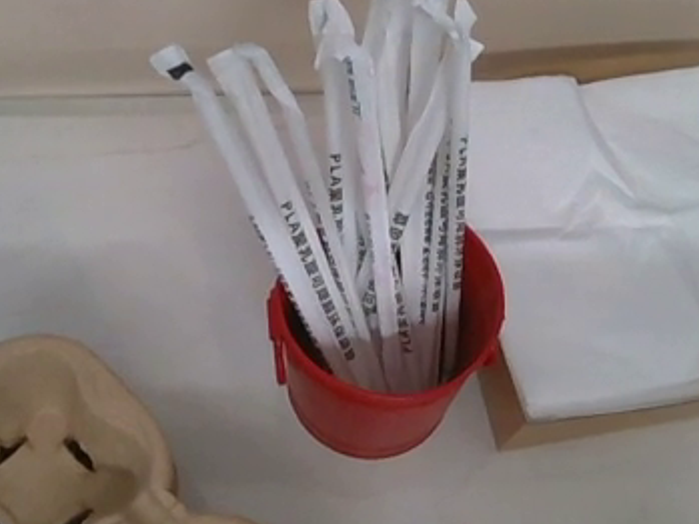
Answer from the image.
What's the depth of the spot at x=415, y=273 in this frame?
about 14.3 inches
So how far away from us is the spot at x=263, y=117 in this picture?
about 11.9 inches
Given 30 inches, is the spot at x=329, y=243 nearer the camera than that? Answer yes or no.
yes
